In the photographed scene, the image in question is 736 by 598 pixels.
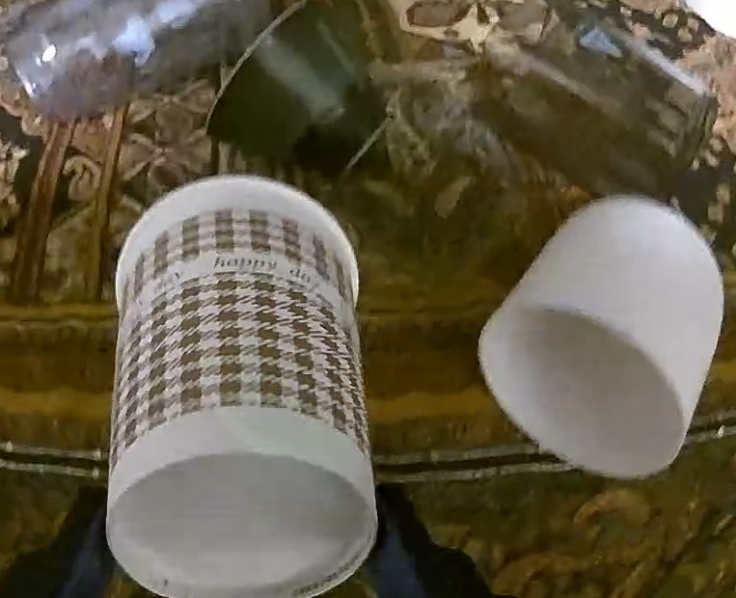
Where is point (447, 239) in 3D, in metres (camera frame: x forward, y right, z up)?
(0.230, 0.031, 0.023)

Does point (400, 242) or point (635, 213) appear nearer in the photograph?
point (635, 213)

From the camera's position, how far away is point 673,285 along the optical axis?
0.149 m

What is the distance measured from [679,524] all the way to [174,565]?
0.168 meters

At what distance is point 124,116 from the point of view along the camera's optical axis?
269 mm

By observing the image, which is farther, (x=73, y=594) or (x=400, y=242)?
(x=400, y=242)

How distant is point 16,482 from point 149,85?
0.198 meters

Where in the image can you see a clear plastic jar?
[124,23]

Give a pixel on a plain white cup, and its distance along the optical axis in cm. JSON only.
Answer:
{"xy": [609, 337], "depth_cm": 13.9}

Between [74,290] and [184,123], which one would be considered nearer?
[74,290]

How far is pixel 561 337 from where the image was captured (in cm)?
15.4

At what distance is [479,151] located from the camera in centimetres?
25.7

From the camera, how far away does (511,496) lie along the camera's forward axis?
0.588ft

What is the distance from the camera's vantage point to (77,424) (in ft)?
0.608

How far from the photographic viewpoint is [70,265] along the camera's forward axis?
0.221 meters

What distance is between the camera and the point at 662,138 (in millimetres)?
201

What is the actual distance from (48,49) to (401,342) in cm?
19.8

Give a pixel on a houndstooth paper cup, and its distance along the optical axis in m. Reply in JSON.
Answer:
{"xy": [237, 378], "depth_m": 0.096}

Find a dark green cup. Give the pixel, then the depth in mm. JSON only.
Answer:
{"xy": [289, 80], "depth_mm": 206}

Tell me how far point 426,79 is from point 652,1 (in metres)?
0.209

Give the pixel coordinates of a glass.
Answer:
[609, 95]

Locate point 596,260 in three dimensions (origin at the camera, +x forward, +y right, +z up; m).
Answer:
(0.155, 0.063, 0.011)
